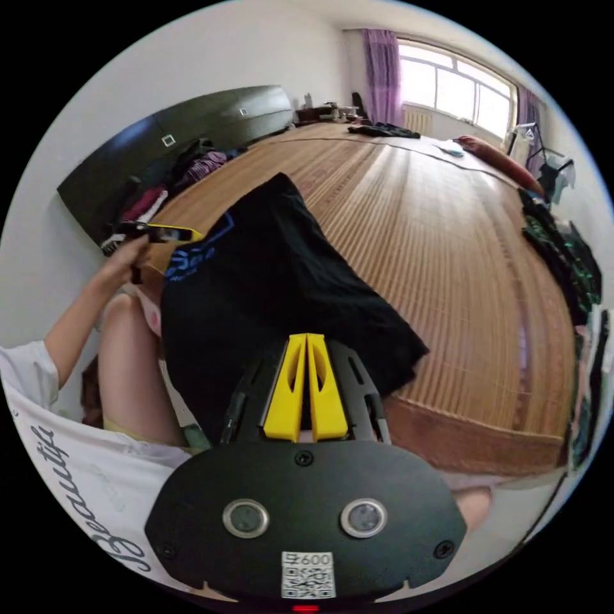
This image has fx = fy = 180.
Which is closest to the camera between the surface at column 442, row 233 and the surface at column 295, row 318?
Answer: The surface at column 295, row 318
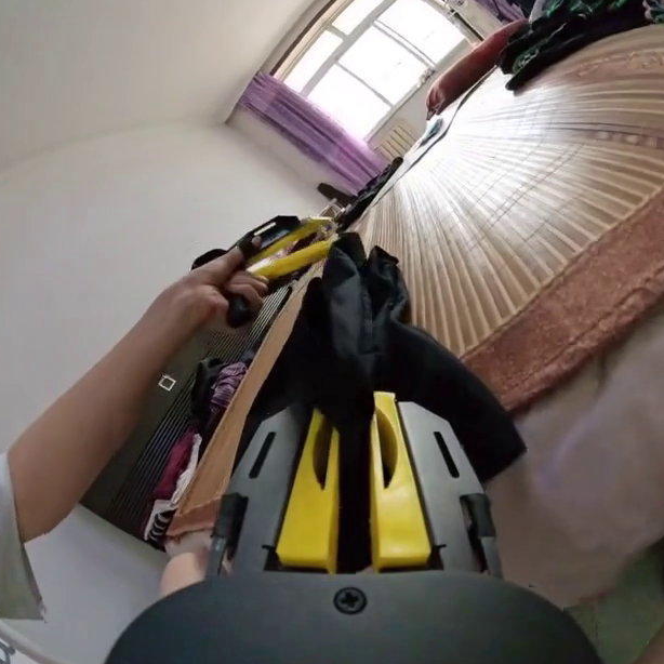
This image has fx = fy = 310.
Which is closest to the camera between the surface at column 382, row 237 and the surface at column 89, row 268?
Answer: The surface at column 382, row 237
